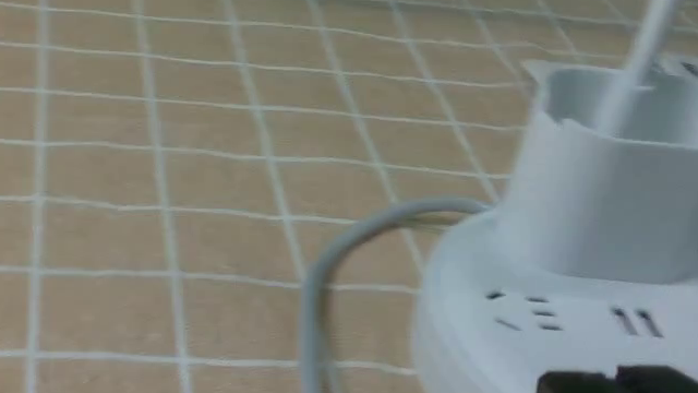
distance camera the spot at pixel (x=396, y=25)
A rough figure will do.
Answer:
approximately 22in
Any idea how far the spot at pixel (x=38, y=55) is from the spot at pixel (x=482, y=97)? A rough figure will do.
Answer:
approximately 9in
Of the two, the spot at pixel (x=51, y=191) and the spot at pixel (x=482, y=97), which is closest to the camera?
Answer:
the spot at pixel (x=51, y=191)
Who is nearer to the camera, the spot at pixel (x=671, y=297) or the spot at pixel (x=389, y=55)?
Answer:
the spot at pixel (x=671, y=297)
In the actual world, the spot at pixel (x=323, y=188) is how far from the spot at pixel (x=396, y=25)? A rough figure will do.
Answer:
approximately 7in
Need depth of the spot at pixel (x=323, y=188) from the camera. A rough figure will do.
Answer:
approximately 17in
